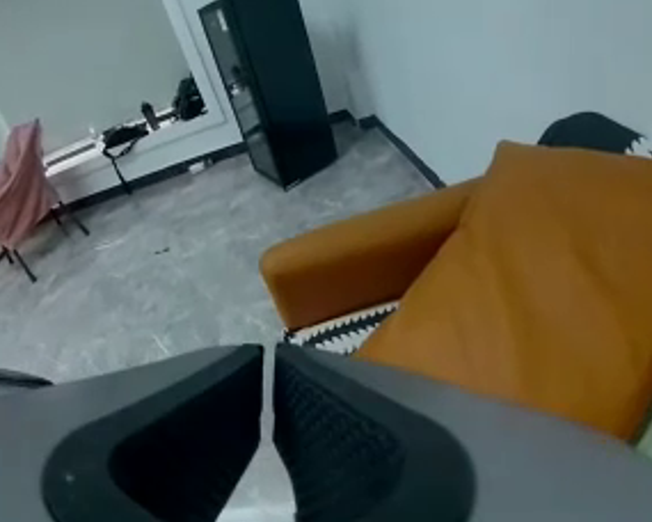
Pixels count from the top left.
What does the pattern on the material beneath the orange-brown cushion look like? It has a black and white pattern with jagged, zigzag edges.
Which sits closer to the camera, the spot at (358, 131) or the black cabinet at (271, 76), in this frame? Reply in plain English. Pretty sure it's the black cabinet at (271, 76).
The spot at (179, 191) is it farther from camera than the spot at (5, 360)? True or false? true
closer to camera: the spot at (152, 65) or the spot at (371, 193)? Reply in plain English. The nearer one is the spot at (371, 193).
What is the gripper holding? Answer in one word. Nothing
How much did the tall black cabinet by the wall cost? I can't tell what the cabinet cost from a photo.
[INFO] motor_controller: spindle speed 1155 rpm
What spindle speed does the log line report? The log line reports a spindle speed of 1155 rpm.
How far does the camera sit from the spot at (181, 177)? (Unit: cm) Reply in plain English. About 237 cm.
